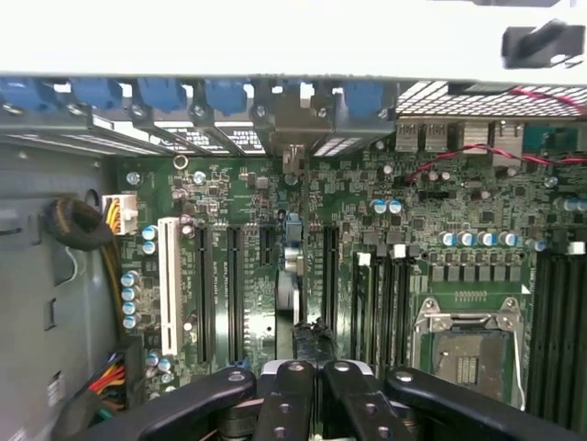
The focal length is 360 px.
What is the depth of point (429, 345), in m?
0.24
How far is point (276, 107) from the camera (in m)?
0.12
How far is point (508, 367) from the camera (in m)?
0.24
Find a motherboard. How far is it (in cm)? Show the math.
Location: (402, 254)
Edge pixels: (122, 257), (539, 269)
Size in pixels = sqrt((539 - 122)^2 + (269 - 257)^2) = 417 px
Real size: about 27.5 cm
Distance = focal length * real size / size in pixels = 360 * 27.5 / 417 = 23.7 cm
